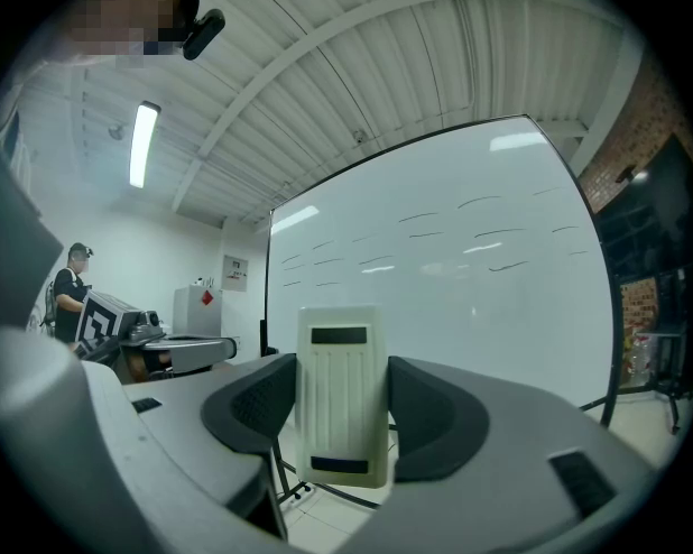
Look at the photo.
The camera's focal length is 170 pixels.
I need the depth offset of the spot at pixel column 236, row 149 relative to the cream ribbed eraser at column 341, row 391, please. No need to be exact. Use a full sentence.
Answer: Seen from the camera, the spot at pixel column 236, row 149 lies further off than the cream ribbed eraser at column 341, row 391 by about 1279 mm.
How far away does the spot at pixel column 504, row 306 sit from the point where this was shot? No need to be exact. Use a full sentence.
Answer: The spot at pixel column 504, row 306 is at a depth of 302 mm.
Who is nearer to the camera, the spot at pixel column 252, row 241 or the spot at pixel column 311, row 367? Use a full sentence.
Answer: In this photo, of the spot at pixel column 252, row 241 and the spot at pixel column 311, row 367, the one closer to the camera is the spot at pixel column 311, row 367.
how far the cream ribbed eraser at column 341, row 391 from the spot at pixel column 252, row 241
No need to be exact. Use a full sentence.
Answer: The direct distance between the cream ribbed eraser at column 341, row 391 and the spot at pixel column 252, row 241 works out to 3380 mm.
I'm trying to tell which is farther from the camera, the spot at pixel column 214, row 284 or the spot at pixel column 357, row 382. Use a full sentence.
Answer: Looking at the spot at pixel column 214, row 284 and the spot at pixel column 357, row 382, the one further back is the spot at pixel column 214, row 284.
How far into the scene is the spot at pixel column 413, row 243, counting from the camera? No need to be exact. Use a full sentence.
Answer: The spot at pixel column 413, row 243 appears at a camera distance of 437 mm.
